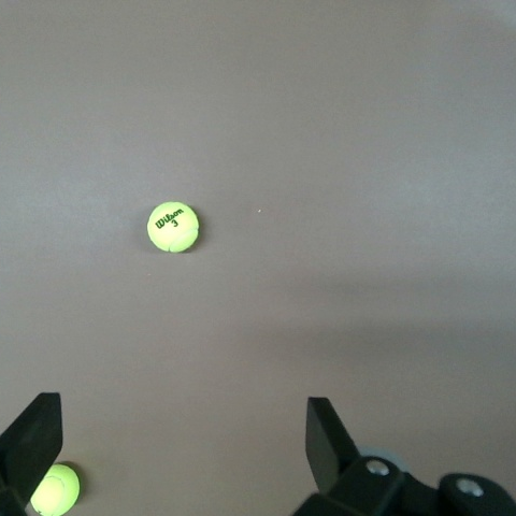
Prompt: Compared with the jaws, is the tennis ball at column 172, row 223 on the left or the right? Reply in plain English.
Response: I'd say left.

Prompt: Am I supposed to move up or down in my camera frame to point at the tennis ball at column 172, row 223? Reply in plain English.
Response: Head up to aim at the tennis ball at column 172, row 223.

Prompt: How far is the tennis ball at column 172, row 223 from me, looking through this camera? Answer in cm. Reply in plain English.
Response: The tennis ball at column 172, row 223 sits about 54.1 cm away.

